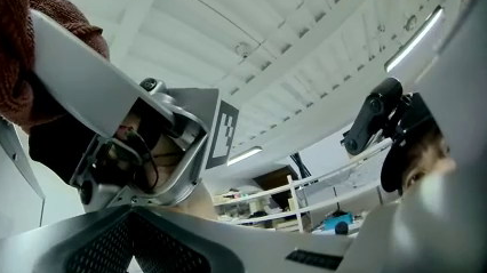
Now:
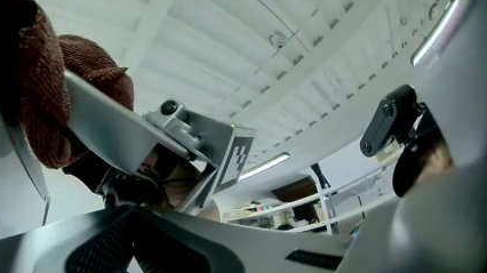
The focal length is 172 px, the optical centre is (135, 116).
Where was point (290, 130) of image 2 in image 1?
[264, 125]
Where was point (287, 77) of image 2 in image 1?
[256, 80]
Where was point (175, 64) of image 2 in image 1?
[148, 72]
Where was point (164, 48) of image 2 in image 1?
[137, 59]
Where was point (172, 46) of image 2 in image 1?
[144, 57]
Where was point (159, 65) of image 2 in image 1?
[134, 73]
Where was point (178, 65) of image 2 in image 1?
[151, 73]
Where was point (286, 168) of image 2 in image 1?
[263, 158]
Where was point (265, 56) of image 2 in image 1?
[232, 64]
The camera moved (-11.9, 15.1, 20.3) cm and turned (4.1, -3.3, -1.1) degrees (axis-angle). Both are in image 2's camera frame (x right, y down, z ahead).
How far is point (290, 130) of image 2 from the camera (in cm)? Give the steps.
Match in image 1: (264, 125)
Lens distortion: too large to triangulate
Depth by eye: about 222.8 cm
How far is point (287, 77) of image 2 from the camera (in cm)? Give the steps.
Match in image 1: (256, 80)
Lens distortion: too large to triangulate
Depth by eye: about 137.8 cm
